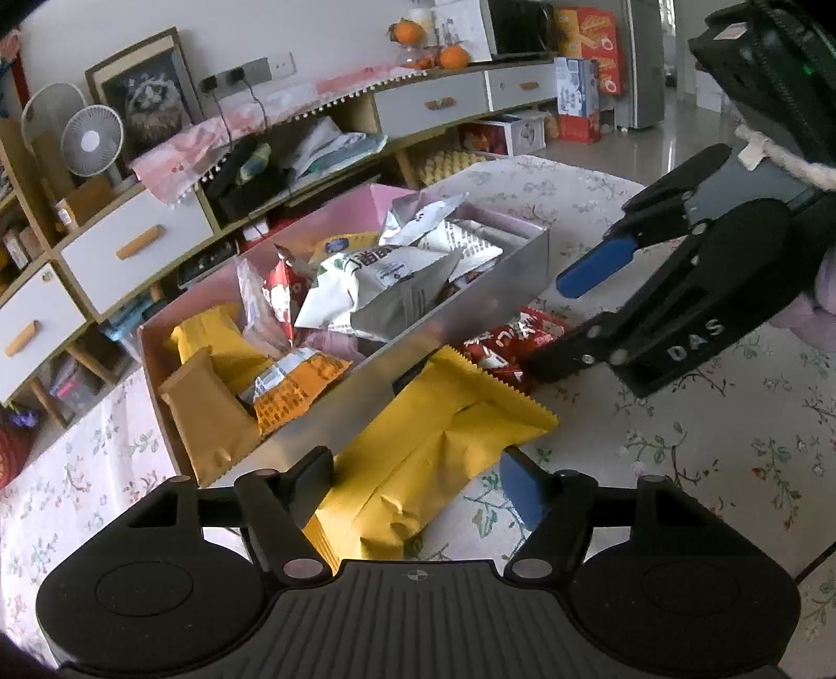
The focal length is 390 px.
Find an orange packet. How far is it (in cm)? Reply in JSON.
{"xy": [293, 387], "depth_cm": 16.3}
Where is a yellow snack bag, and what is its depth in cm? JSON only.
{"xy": [429, 449], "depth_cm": 14.2}
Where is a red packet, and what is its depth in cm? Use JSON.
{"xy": [502, 348], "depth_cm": 18.5}
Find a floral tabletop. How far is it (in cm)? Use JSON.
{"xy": [706, 470], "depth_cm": 14.4}
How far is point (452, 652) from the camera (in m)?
0.04
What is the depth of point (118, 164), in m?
0.70
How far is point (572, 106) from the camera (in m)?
1.32
